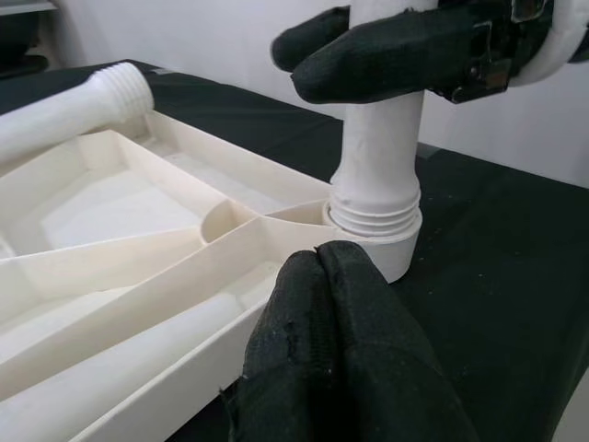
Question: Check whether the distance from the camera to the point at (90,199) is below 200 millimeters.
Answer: no

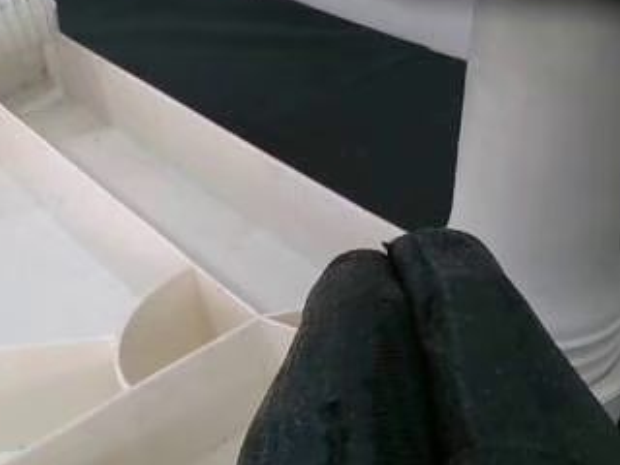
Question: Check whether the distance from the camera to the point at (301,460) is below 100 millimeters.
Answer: yes

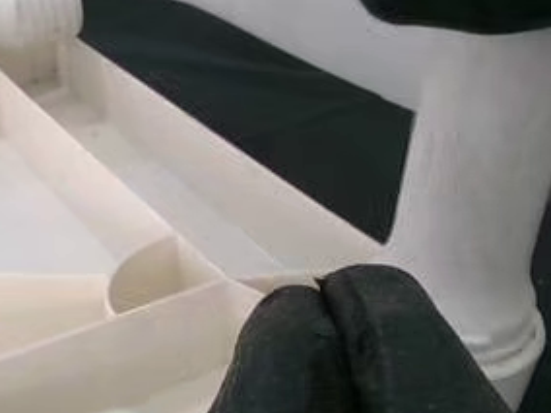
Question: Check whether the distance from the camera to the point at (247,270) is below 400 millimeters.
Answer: yes

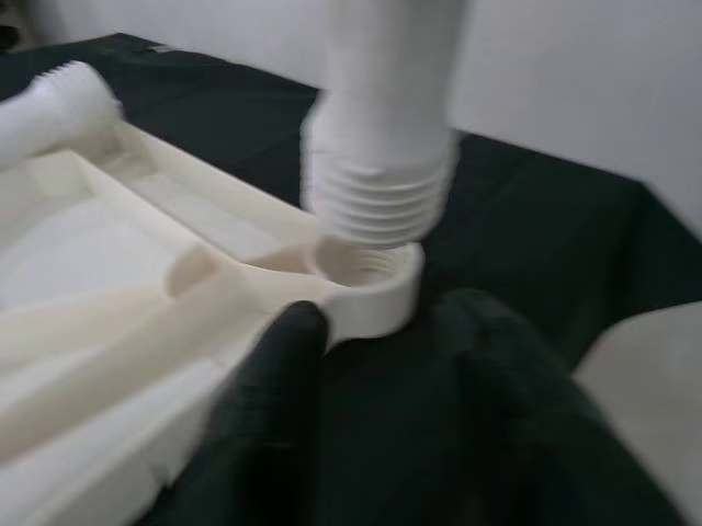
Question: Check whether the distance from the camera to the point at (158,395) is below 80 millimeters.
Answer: no

